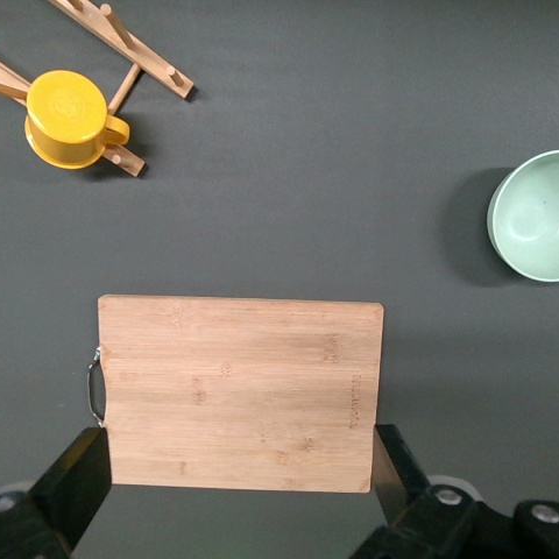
**Is the pointing axis of your fingers within 2 in of the wooden cutting board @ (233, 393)?**
no

**Give the vertical distance between the gripper's pointing direction and the yellow cup in the hand-mounted camera view.**
Roughly 7.1 in up.

**how far forward must the claw go to be level with the yellow cup**
Still 9.9 in.

**Depth reading at the wooden cutting board?**
The depth is 21.2 in.

**how far sideways is the yellow cup from the tool tip**
6.7 in left, approximately.

